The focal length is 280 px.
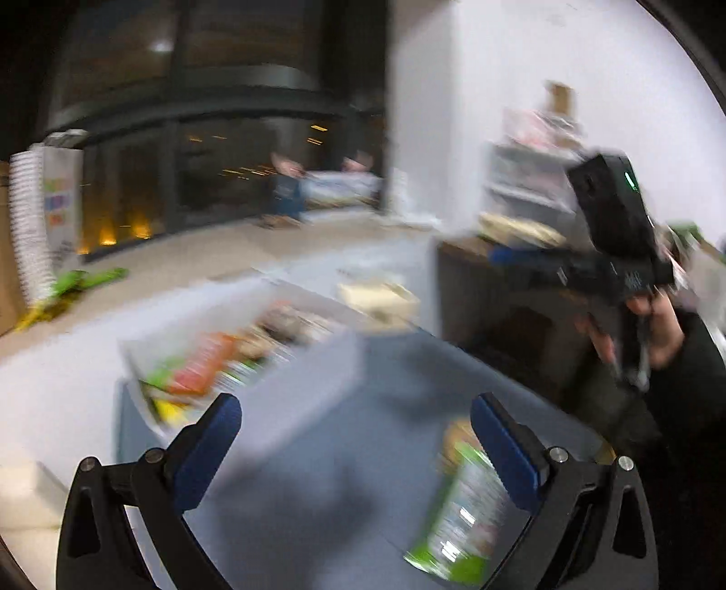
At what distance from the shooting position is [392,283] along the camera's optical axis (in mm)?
513

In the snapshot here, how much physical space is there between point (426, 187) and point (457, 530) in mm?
884

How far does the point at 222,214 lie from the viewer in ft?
2.84

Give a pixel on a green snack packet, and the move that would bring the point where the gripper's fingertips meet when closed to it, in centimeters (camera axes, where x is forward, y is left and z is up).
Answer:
(458,513), offset (8.0, -10.0, -16.1)

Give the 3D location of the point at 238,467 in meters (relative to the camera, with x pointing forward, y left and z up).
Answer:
(0.241, 0.124, -0.159)

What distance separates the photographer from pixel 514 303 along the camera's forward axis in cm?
123.6

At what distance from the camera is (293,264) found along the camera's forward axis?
1.697 feet

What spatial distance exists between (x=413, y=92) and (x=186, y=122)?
76.5cm

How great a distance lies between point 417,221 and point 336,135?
554mm

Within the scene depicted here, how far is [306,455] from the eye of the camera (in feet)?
0.97

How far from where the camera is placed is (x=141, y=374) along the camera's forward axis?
0.30m

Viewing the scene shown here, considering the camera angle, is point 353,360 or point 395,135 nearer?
point 353,360

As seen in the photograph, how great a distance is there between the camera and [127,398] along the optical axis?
329 millimetres

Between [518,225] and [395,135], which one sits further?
[395,135]

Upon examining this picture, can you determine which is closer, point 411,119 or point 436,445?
point 436,445

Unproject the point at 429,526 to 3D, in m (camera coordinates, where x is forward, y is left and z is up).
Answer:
(0.217, -0.073, -0.215)

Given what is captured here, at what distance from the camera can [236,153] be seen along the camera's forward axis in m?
0.79

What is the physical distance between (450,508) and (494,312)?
129.9 centimetres
